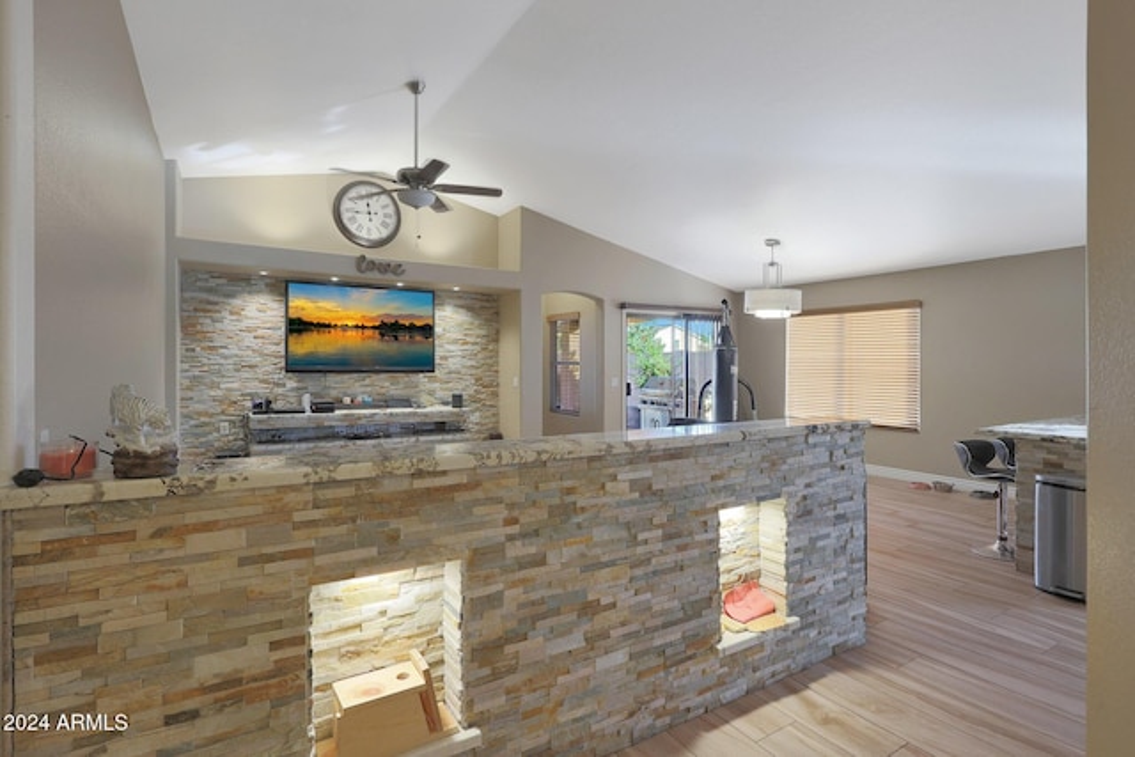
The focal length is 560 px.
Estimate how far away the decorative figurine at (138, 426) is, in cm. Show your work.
Edge pixels: (128, 385), (128, 479)
Actual size ≈ 23.7 cm
Apparent size = 479 − 385 = 94 px
Distance from the camera = focal length × actual size ÷ apparent size = 560 × 23.7 ÷ 94 = 141.2 cm
